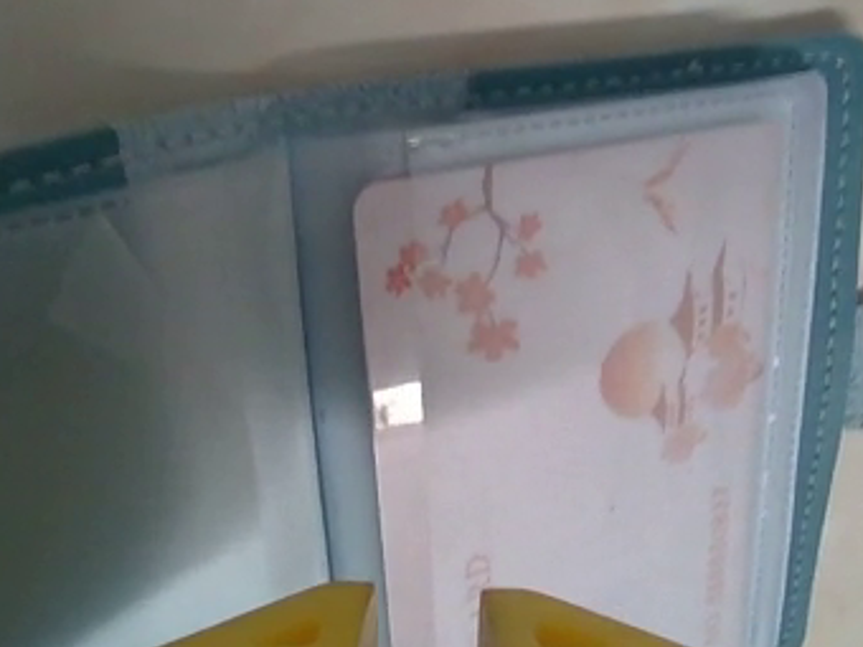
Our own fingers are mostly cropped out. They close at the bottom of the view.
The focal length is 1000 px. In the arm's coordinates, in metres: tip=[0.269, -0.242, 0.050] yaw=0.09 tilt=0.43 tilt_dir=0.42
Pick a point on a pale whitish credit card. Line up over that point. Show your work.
Pale whitish credit card: pixel (567, 305)
Spot straight below the gripper: (339, 496)
Error right in the image ≈ 0.028 m
Error up in the image ≈ 0.022 m
Image right, in the arm's axes = (cos(yaw), sin(yaw)) = (cos(0.09), sin(0.09)) = (0.996, 0.090)
Image up, in the arm's axes = (-sin(yaw), cos(yaw)) = (-0.090, 0.996)
Move = error right × image right + error up × image up = 0.028 × (0.996, 0.090) + 0.022 × (-0.090, 0.996) = (0.026, 0.024) m
Target = tip + move = (0.269, -0.242) + (0.026, 0.024) = (0.295, -0.218) m
Length of the move = √(0.026² + 0.024²) = 0.035 m
Lined up to begin with (within 0.02 m)? 0.035 ≥ 0.02, so no
